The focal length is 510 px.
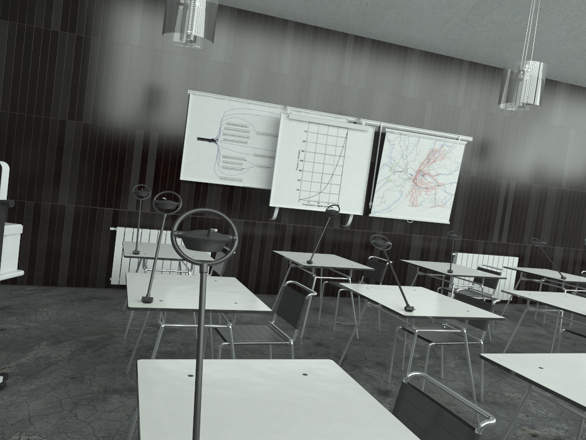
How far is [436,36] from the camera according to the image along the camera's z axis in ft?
20.6

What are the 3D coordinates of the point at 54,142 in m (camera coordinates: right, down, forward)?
(-2.47, -0.80, 5.25)

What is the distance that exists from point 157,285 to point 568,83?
22.8ft

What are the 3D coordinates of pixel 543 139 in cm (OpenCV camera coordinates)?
(360, -115, 727)

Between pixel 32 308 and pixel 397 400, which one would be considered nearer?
pixel 397 400

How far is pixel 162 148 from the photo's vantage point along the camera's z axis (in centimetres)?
560

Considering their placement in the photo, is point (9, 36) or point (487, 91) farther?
point (487, 91)

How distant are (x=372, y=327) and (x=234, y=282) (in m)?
2.33

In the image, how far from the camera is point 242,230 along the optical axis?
5970mm

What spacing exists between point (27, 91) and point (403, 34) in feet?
14.1

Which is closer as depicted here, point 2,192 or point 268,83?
point 2,192

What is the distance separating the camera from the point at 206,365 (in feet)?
5.58

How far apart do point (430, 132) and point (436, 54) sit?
3.32 ft

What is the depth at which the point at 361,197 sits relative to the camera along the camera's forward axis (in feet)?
20.3

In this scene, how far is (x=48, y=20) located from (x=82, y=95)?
2.61ft

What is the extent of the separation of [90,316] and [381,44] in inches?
182

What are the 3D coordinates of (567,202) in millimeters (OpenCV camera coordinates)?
(4074, -259, 7518)

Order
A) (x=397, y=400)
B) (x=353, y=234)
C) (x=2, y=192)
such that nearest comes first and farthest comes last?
(x=397, y=400)
(x=2, y=192)
(x=353, y=234)

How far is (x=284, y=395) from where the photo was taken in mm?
1522

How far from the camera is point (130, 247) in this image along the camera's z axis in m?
4.28

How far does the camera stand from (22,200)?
17.0ft

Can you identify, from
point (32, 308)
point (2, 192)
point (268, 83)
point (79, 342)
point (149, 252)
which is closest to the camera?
point (2, 192)

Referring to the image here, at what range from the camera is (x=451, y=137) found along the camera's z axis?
22.2 feet
